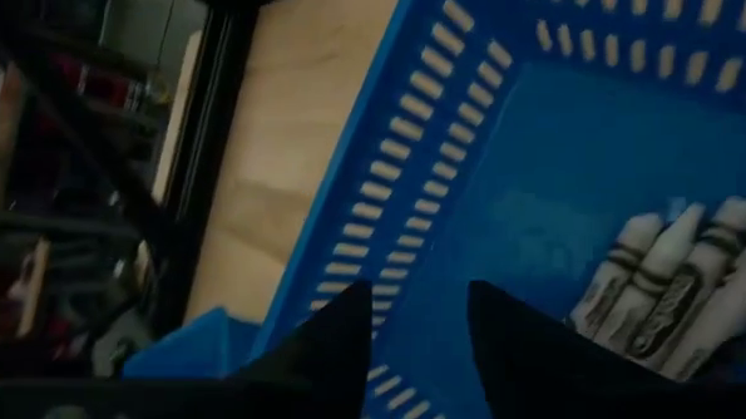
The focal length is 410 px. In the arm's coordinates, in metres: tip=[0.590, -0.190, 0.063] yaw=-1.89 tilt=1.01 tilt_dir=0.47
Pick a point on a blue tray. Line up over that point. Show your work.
Blue tray: pixel (487, 188)
Going straight down, the gripper lands at: (521, 311)
Gap right in the picture ≈ -0.008 m
Gap up in the picture ≈ 0.047 m
Picture right, in the arm's axes = (cos(yaw), sin(yaw)) = (cos(-1.89), sin(-1.89)) = (-0.314, -0.949)
Picture up, in the arm's axes = (-sin(yaw), cos(yaw)) = (0.949, -0.314)
Move = gap right · picture right + gap up · picture up = -0.008 · (-0.314, -0.949) + 0.047 · (0.949, -0.314) = (0.047, -0.007) m
New position = tip + move = (0.590, -0.190) + (0.047, -0.007) = (0.637, -0.197) m
Distance to move = √(0.047² + (-0.007)²) = 0.048 m
Lined up before moving (within 0.02 m)? 0.048 ≥ 0.02, so no
